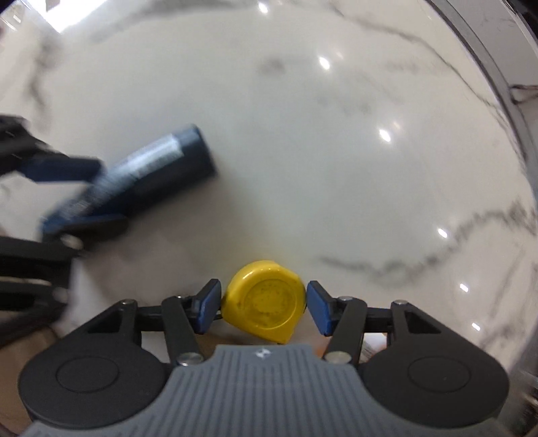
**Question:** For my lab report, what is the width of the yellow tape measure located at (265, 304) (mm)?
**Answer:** 44

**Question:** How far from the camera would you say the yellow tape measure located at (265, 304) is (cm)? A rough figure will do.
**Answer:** 13

